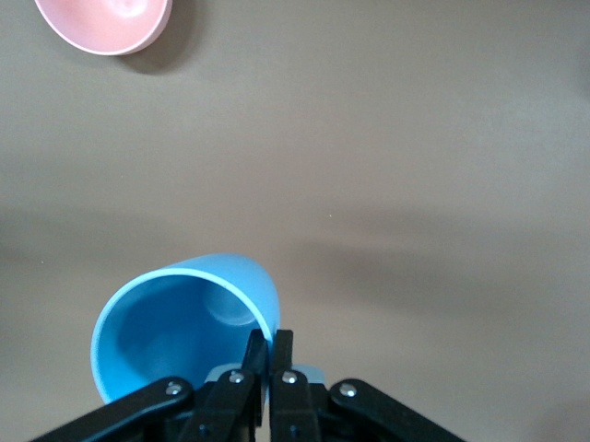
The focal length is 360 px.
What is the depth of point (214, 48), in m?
0.402
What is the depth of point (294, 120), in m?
0.419
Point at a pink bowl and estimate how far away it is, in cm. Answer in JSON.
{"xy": [99, 27], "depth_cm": 37.8}
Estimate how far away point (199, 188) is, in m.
0.442
